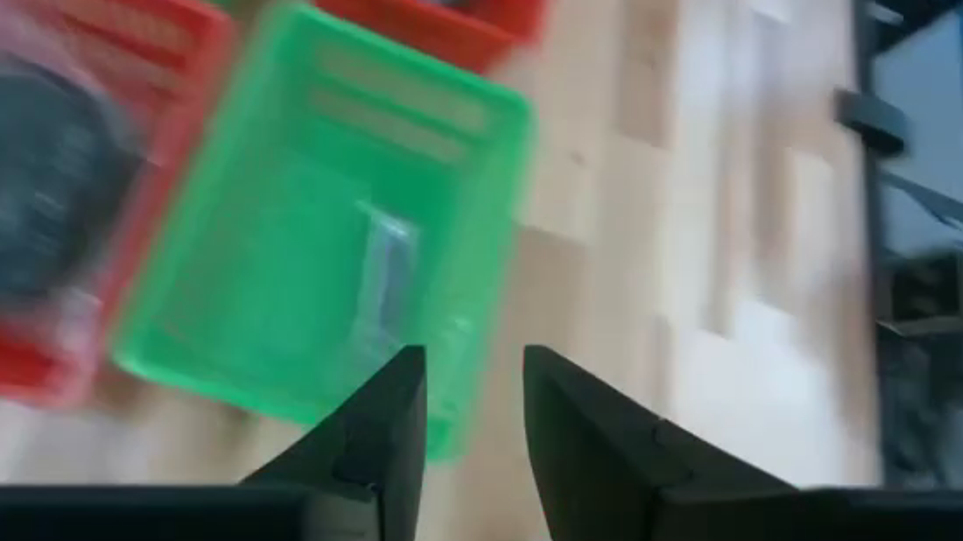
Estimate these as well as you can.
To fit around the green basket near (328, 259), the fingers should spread 118 millimetres.
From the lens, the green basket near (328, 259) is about 255 millimetres away.
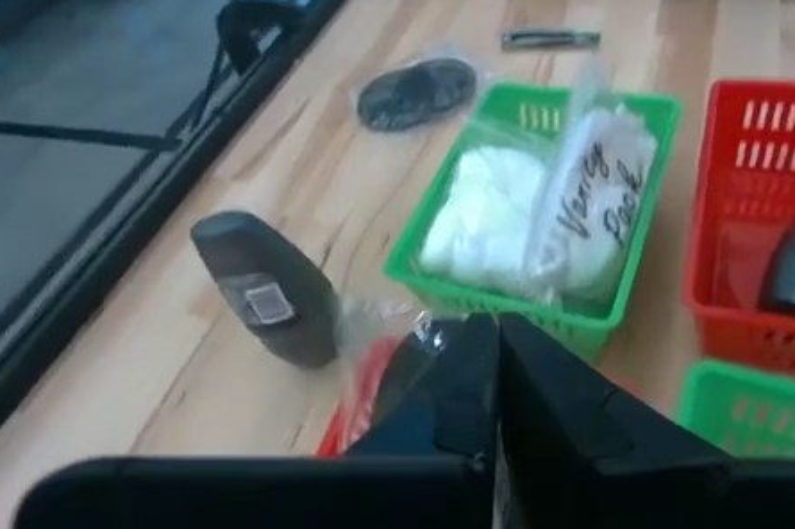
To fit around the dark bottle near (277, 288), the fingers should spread 42 millimetres.
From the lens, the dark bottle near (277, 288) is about 264 millimetres away.
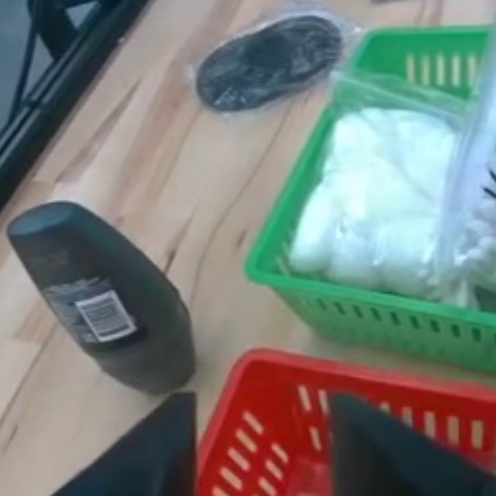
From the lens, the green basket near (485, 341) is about 212 millimetres away.
